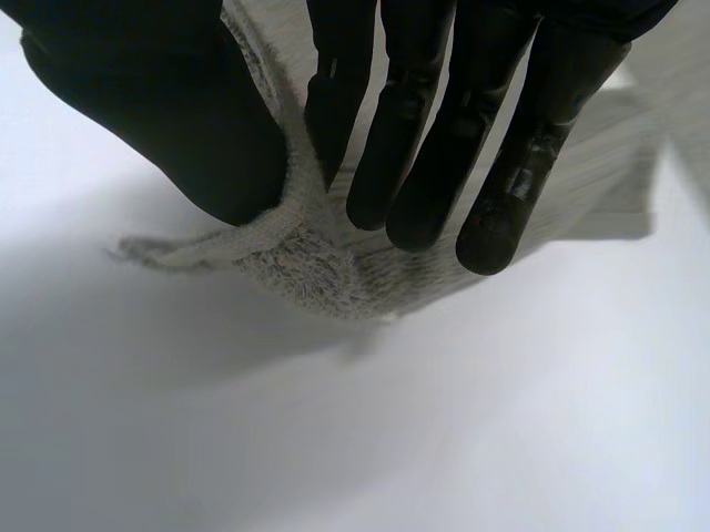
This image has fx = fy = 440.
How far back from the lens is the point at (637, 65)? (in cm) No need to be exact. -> 56
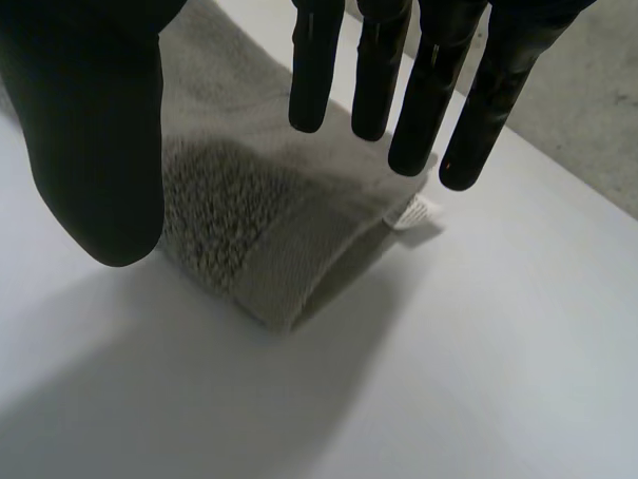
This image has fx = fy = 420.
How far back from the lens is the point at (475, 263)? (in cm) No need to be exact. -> 38
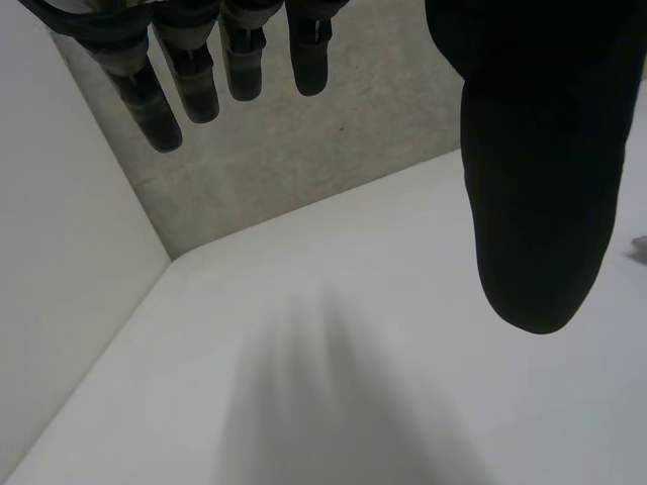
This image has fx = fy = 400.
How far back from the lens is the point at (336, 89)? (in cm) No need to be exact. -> 63
